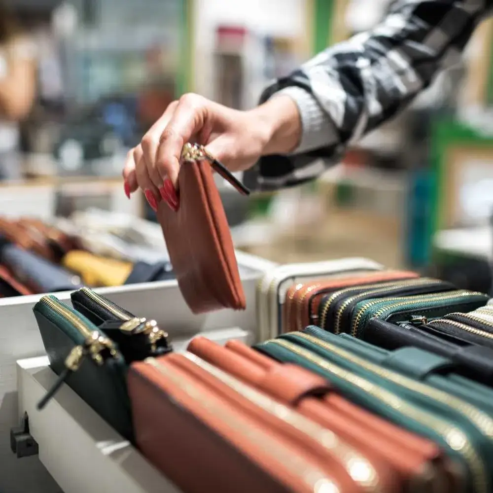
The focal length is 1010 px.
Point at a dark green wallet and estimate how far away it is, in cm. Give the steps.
Pixel: (85, 363)
Opposite edges: (42, 298), (131, 440)
Size in pixels = sqrt((131 - 42)^2 + (440 - 298)^2) = 168 px
Real size: about 10.0 cm
Depth = focal length * real size / size in pixels = 1010 * 10.0 / 168 = 60.1 cm
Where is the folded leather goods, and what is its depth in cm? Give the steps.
Pixel: (201, 237)
Opposite edges: (188, 144), (212, 309)
Size in pixels = sqrt((212 - 188)^2 + (309 - 144)^2) = 167 px
Real size: about 11.1 cm
Depth = focal length * real size / size in pixels = 1010 * 11.1 / 167 = 67.1 cm
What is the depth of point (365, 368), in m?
0.557
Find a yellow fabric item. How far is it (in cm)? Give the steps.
Pixel: (97, 268)
Opposite edges: (62, 260), (127, 276)
Size in pixels = sqrt((127 - 62)^2 + (276 - 260)^2) = 67 px
Real size: about 6.4 cm
Depth = focal length * real size / size in pixels = 1010 * 6.4 / 67 = 96.5 cm
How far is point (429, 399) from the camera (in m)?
0.520
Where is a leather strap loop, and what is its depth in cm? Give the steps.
Pixel: (293, 383)
Opposite edges: (262, 380), (330, 386)
Size in pixels = sqrt((330 - 262)^2 + (386 - 380)^2) = 68 px
Real size: about 3.6 cm
Depth = focal length * real size / size in pixels = 1010 * 3.6 / 68 = 53.5 cm
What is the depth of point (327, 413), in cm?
51.1
